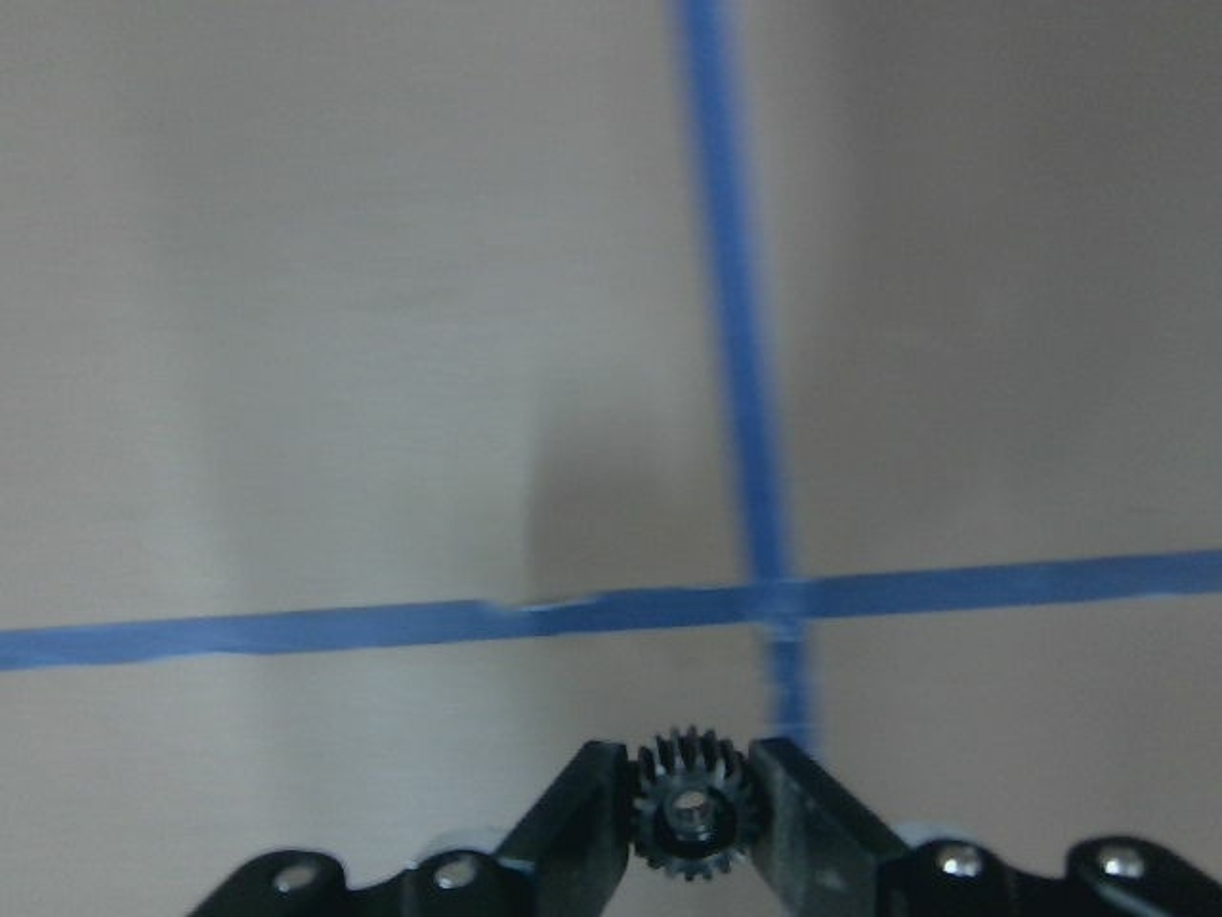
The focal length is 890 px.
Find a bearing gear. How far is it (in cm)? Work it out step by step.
Position in the image: (697, 807)
Edges: (697, 734), (697, 874)
Size in the image = 874 - 734 = 140 px
Real size ≈ 2.3 cm
Distance from the camera = focal length · real size / size in the image = 890 · 2.3 / 140 = 14.6 cm
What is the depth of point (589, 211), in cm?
18.2
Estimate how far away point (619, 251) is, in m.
0.184
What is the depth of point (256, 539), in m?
0.202
